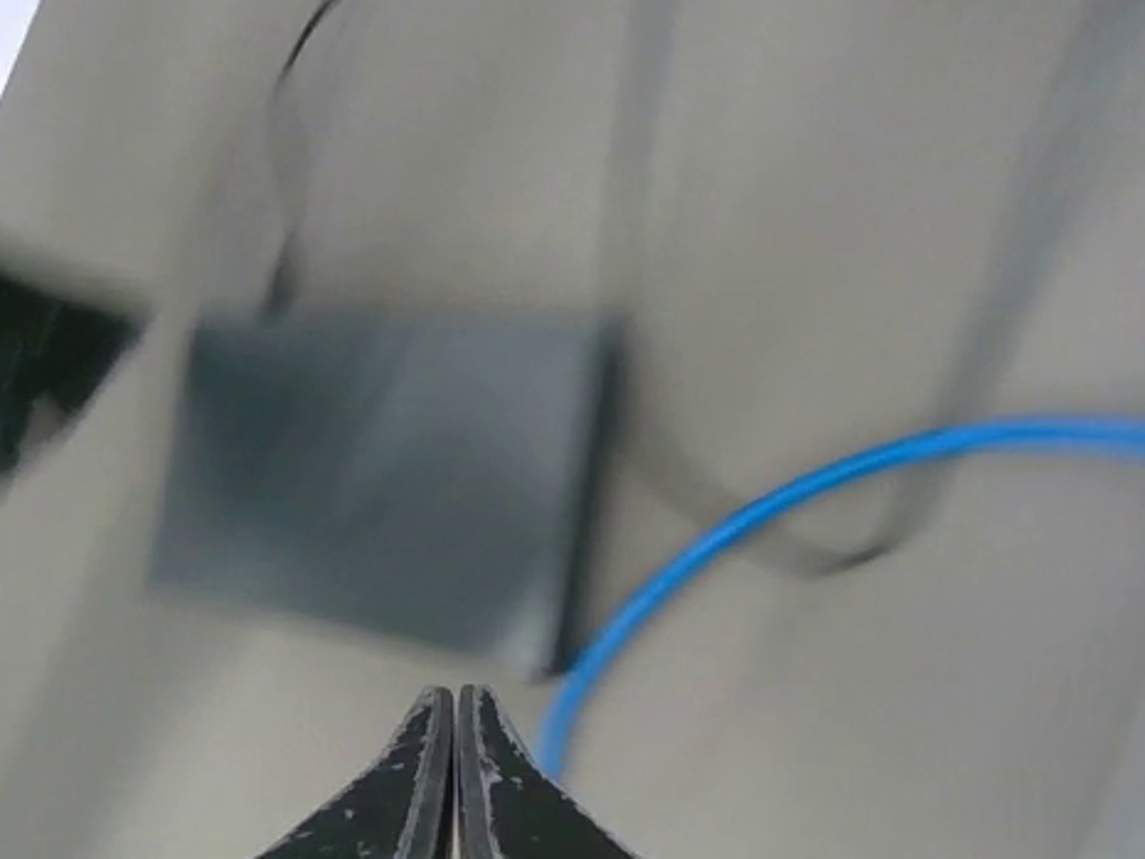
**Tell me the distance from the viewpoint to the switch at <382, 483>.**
About 29.0 centimeters

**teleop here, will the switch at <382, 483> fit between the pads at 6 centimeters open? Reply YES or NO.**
NO

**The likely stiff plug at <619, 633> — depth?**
About 27.4 centimeters

